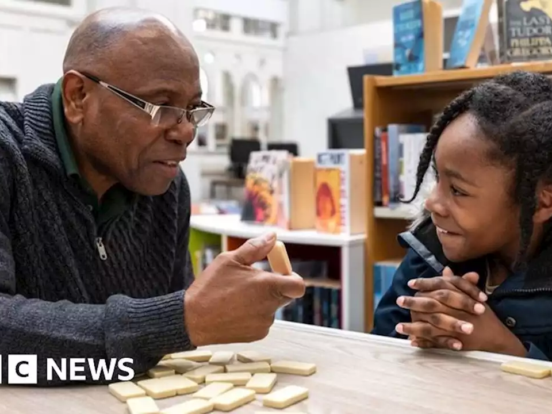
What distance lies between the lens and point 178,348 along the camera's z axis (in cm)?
99

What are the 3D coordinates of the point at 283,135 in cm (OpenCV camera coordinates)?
(6, -63, 618)

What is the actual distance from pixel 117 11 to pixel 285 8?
5254 millimetres

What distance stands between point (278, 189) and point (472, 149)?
5.38ft

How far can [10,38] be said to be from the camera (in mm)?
4412

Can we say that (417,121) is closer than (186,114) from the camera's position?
No

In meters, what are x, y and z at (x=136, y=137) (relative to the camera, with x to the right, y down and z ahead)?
(-0.24, -0.12, 1.22)

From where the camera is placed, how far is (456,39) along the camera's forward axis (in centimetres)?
234

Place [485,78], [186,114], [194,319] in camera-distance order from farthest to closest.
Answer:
1. [485,78]
2. [186,114]
3. [194,319]

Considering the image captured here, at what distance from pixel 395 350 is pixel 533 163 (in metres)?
0.38

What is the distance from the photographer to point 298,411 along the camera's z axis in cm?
82

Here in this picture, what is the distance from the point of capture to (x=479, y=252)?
120cm

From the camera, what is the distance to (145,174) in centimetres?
126

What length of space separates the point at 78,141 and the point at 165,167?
0.55ft

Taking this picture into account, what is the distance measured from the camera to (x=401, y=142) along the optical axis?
2.49m

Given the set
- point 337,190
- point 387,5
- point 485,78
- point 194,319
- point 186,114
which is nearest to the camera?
point 194,319

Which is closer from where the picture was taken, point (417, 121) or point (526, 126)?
point (526, 126)

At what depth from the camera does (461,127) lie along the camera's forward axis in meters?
1.18

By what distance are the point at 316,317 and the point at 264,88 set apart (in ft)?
12.3

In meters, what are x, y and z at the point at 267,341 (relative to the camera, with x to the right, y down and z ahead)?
(-0.01, 0.22, 1.15)

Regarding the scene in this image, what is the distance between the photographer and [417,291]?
121 centimetres

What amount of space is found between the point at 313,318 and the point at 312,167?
582mm

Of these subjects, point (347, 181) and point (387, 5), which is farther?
point (387, 5)
